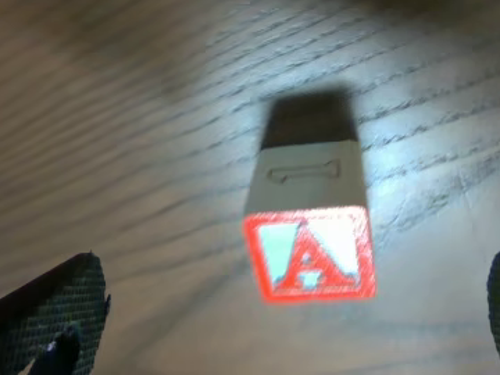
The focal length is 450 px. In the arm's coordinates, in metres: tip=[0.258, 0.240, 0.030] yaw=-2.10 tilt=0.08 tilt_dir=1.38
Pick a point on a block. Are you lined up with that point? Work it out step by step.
Block: at (309, 228)
Going straight down, the gripper lands at: (294, 242)
Error right in the picture ≈ 0.003 m
Error up in the picture ≈ 0.004 m
Picture right, in the arm's axes = (cos(yaw), sin(yaw)) = (cos(-2.10), sin(-2.10)) = (-0.505, -0.863)
Picture up, in the arm's axes = (-sin(yaw), cos(yaw)) = (0.863, -0.505)
Move = error right × picture right + error up × picture up = 0.003 × (-0.505, -0.863) + 0.004 × (0.863, -0.505) = (0.002, -0.005) m
New position = tip + move = (0.258, 0.240) + (0.002, -0.005) = (0.260, 0.235) m
Distance to move = √(0.002² + (-0.005)²) = 0.005 m
Lined up (within 0.02 m)? 0.005 < 0.02, so yes
